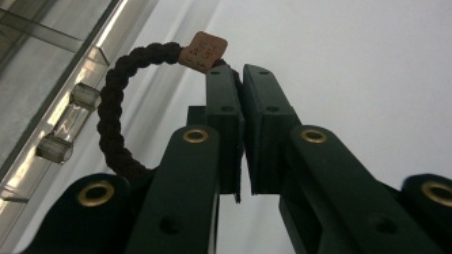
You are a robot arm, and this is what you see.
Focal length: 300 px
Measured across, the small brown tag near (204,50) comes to 1.1 cm.
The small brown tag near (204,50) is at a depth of 10.4 cm.
